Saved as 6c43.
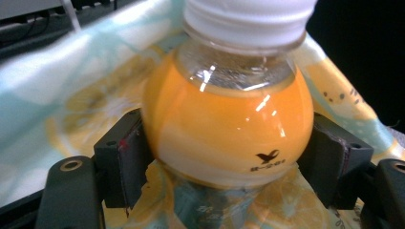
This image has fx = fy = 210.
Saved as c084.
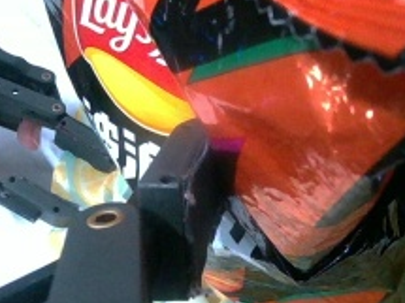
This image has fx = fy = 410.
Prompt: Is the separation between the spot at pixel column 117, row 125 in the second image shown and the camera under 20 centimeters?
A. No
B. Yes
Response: B

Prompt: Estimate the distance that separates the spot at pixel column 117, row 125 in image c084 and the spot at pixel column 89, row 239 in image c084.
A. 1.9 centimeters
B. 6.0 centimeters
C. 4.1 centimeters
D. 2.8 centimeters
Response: B

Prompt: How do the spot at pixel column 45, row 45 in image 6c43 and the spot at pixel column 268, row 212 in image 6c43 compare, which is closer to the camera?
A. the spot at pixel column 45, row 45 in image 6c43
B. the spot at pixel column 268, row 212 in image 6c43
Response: B

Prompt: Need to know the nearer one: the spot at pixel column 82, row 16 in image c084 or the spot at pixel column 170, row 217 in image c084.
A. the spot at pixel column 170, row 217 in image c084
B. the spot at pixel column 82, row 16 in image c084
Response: A

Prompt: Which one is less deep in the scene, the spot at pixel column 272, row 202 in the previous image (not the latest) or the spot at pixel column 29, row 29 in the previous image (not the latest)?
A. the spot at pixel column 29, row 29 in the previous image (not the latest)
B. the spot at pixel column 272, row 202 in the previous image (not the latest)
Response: B

